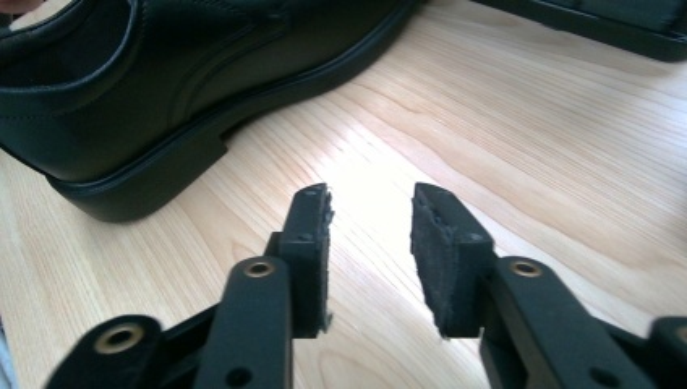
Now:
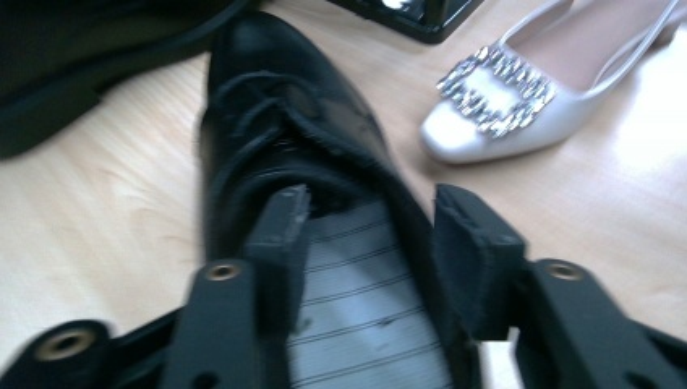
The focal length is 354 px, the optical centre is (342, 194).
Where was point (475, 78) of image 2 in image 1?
out of view
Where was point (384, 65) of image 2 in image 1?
[606, 96]
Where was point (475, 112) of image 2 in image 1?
out of view
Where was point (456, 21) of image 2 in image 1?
out of view
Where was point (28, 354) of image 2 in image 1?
on the gripper
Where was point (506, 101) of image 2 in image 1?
out of view
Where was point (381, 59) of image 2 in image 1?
[598, 86]
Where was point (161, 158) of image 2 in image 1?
hidden
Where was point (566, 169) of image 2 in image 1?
out of view
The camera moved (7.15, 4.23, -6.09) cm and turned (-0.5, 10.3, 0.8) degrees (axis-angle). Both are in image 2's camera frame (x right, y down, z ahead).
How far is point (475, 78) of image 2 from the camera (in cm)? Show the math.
Same point in image 1: out of view, so can't triangulate
Estimated depth ~ 20.1 cm
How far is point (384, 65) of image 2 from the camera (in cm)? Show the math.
Same point in image 1: (606, 96)
Lens distortion: small
Without the rotation = (606, 96) rotated by (0.5, -10.3, -0.8) degrees = (517, 100)
Parallax in x = 517 - 384 = 133 px
Pixels from centre = 517 - 342 = 175 px
Depth = (focal length * move right - pixels from centre * move ahead) / parallax = (354 * 7.15 - 175 * (-6.09)) / 133 = (2531.1 - (-1065.75)) / 133 = 3596.85 / 133 = 27.0 cm
